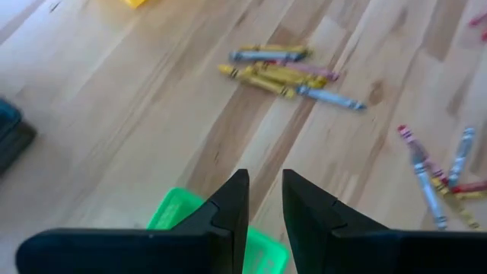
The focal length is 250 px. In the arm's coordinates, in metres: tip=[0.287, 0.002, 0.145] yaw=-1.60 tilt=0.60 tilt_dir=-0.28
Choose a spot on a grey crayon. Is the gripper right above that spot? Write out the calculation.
Grey crayon: at (464, 148)
Where the gripper would land: (230, 190)
Gap right in the image ≈ 0.301 m
Gap up in the image ≈ 0.054 m
Image right, in the arm's axes = (cos(yaw), sin(yaw)) = (cos(-1.60), sin(-1.60)) = (-0.029, -1.000)
Image up, in the arm's axes = (-sin(yaw), cos(yaw)) = (1.000, -0.029)
Move = gap right × image right + gap up × image up = 0.301 × (-0.029, -1.000) + 0.054 × (1.000, -0.029) = (0.045, -0.303) m
New position = tip + move = (0.287, 0.002) + (0.045, -0.303) = (0.332, -0.301) m
Distance to move = √(0.045² + (-0.303)²) = 0.306 m
Lined up (within 0.02 m)? 0.306 ≥ 0.02, so no
